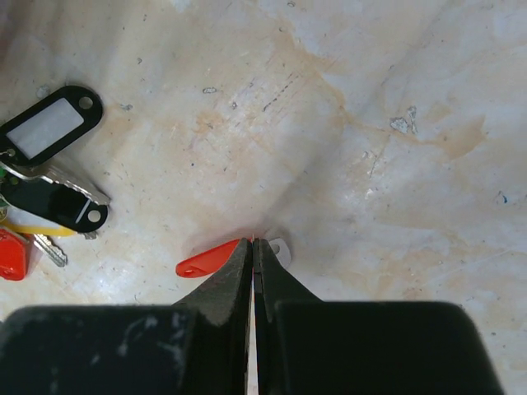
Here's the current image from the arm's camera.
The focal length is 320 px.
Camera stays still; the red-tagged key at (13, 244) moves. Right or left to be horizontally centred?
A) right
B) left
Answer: A
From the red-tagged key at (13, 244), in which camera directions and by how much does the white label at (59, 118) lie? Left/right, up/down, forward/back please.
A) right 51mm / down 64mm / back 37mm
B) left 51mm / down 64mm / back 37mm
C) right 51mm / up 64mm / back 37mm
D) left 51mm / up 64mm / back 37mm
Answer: C
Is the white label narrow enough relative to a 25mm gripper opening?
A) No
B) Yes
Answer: B
